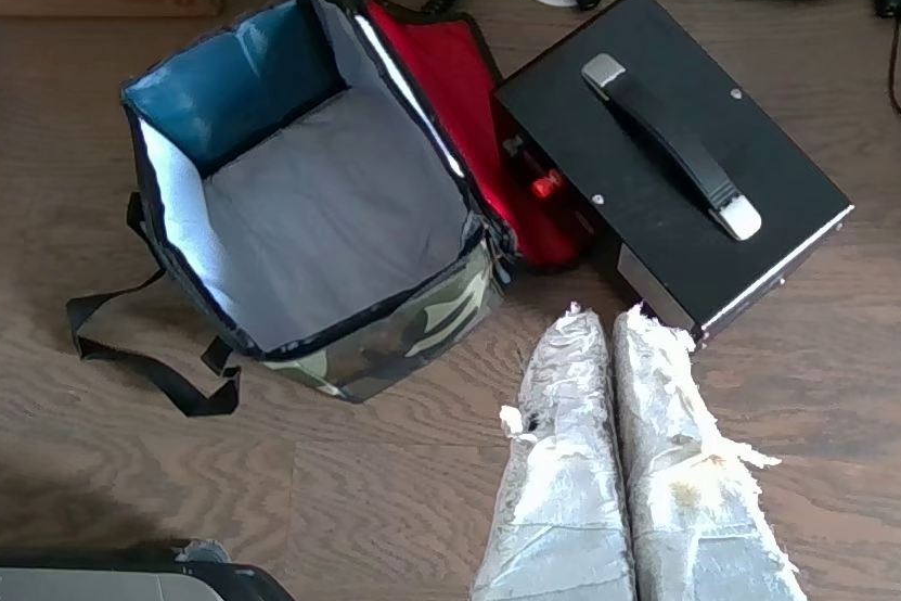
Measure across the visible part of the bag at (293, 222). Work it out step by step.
Real size ≈ 33.3 cm
Opposite edges: (200, 41), (380, 390)
Size in the image = √((380 - 200)² + (390 - 41)²) = 393 px
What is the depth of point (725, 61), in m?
0.742
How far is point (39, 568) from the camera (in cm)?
40.4
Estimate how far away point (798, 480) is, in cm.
65.4
